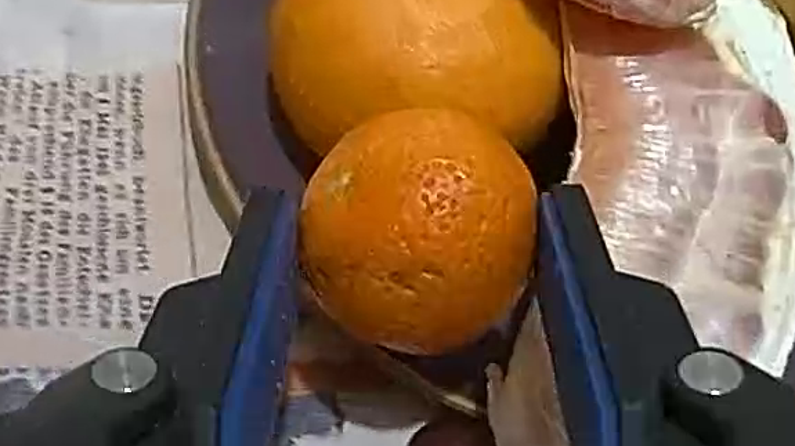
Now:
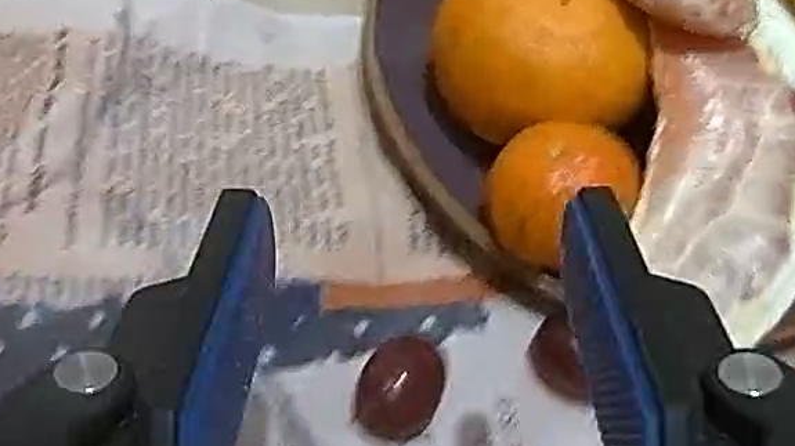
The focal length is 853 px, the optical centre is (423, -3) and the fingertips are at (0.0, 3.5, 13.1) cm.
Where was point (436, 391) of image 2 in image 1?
out of view
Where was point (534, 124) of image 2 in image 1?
[401, 153]
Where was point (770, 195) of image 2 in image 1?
[736, 253]
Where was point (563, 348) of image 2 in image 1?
out of view
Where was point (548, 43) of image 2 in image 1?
[417, 40]
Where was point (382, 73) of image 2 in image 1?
[202, 84]
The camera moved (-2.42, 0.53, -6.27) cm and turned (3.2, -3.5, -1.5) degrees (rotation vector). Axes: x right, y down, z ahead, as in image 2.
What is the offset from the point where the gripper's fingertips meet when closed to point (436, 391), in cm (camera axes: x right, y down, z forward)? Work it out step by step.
In image 1: out of view, so can't triangulate
Depth ≈ 18.0 cm
Right of the camera ≈ 0.3 cm
Down from the camera ≈ 9.0 cm
Offset = (right, down, depth) - fingertips = (0.3, 9.0, 18.0) - (0.0, 3.5, 13.1) = (0.3, 5.5, 4.9) cm
Between the fingers? no
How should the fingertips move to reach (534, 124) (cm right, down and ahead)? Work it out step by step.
In image 1: (401, 153)
Lens distortion: small
Without the rotation = (401, 153) rotated by (-3.2, 3.5, 1.5) degrees = (448, 203)
Shift in x = 448 - 534 = -86 px
Pixels from centre = 448 - 423 = 25 px
Depth = (focal length · move right - pixels from centre · move ahead) / shift = (853 · (-2.42) - 25 · (-6.27)) / (-86) = (-2064.26 - (-156.75)) / (-86) = -1907.51 / (-86) = 22.2 cm
Right of the camera = (x - centre x) · depth / focal length = (534 - 423) · 22.2 / 853 = 2.9 cm
Down from the camera = (y - centre y) · depth / focal length = (124 - (-3)) · 22.2 / 853 = 3.3 cm
Offset = (right, down, depth) - fingertips = (2.9, 3.3, 22.2) - (0.0, 3.5, 13.1) = (2.9, -0.2, 9.1) cm
Between the fingers? no
